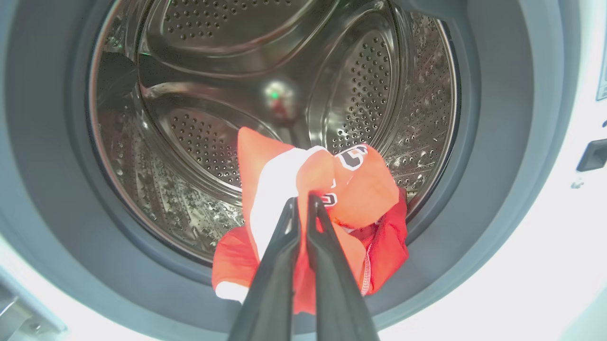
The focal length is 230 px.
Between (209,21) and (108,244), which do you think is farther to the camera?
(209,21)

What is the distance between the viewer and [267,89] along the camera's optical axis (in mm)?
440

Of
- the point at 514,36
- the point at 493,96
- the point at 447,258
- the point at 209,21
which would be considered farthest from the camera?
the point at 209,21

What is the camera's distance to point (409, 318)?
0.219 m

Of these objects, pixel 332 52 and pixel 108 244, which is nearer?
pixel 108 244

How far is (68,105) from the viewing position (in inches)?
5.43

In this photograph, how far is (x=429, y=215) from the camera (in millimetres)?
218

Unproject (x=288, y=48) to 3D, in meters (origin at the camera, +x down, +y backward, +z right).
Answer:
(-0.235, -0.397, -0.028)

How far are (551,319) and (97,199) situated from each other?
44.1 centimetres

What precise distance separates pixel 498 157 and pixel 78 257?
0.281m

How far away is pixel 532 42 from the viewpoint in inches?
3.86

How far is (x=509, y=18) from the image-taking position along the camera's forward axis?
0.099 metres

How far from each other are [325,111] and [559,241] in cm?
37.3

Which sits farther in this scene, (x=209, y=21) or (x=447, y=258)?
(x=209, y=21)

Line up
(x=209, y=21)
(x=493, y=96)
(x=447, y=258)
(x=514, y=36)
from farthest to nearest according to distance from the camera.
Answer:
(x=209, y=21) > (x=447, y=258) > (x=493, y=96) > (x=514, y=36)

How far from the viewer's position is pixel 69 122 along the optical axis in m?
0.142

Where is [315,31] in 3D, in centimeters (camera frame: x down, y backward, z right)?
(-25.4, -37.8, 1.8)

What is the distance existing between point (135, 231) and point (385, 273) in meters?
0.235

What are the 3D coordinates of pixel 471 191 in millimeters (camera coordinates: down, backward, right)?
(7, -175, 129)

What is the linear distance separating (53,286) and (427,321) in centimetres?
30.6

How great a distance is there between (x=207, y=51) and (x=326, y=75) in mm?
213

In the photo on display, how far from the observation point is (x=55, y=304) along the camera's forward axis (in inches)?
5.83

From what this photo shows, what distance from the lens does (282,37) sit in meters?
0.387
